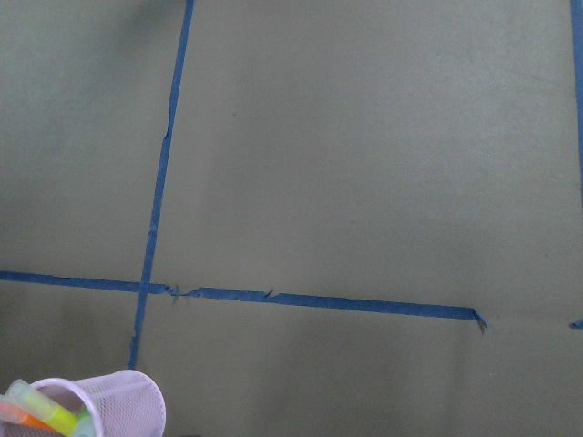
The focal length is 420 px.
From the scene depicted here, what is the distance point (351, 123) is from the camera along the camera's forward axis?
410 millimetres

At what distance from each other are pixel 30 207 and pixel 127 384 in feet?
0.807

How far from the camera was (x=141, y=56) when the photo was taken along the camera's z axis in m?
0.489

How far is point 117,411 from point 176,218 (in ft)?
0.599

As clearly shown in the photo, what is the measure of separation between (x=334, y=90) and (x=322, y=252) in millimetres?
164

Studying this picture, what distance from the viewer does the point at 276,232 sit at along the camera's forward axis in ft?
1.317

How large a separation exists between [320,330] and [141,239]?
0.205 meters

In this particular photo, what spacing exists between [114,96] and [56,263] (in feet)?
0.646

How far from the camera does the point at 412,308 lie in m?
0.358

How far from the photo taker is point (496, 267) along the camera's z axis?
0.351 metres

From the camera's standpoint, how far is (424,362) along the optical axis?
1.136 ft

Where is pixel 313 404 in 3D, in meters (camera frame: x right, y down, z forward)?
(0.018, 0.159, 0.358)

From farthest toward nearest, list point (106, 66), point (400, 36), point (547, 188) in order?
point (106, 66) → point (400, 36) → point (547, 188)

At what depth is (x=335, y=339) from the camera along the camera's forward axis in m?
0.366

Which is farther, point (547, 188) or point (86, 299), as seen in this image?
point (86, 299)

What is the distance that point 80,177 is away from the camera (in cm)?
46.8

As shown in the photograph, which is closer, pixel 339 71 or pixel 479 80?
pixel 479 80

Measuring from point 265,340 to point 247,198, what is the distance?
5.38 inches

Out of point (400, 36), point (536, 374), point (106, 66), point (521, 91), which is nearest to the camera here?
point (536, 374)

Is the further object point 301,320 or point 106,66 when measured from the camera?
point 106,66

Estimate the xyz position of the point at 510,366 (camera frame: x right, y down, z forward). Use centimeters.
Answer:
(17.2, 11.8, 33.2)

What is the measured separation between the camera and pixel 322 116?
16.49 inches

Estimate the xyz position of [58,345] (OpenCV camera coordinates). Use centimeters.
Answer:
(-23.6, 13.0, 42.5)
